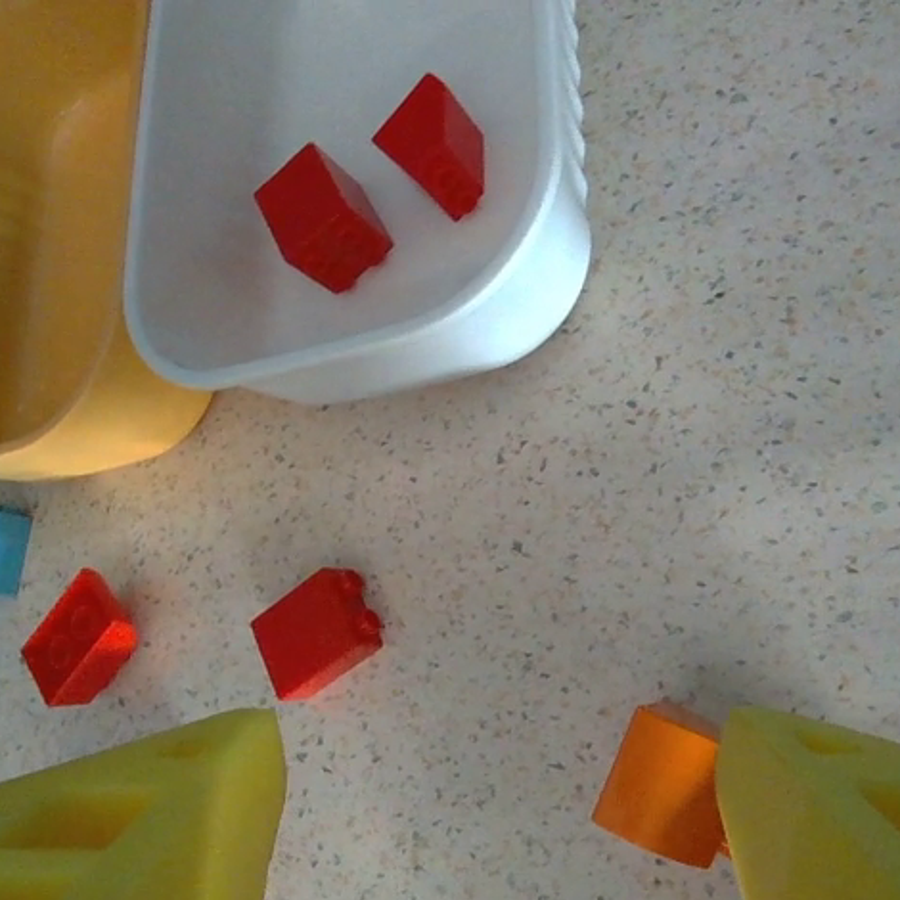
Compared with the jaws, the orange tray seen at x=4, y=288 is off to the left.
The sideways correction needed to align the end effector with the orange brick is 41 millimetres right.
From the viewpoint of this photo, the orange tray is 383 millimetres away.
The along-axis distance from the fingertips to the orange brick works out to 63 millimetres.
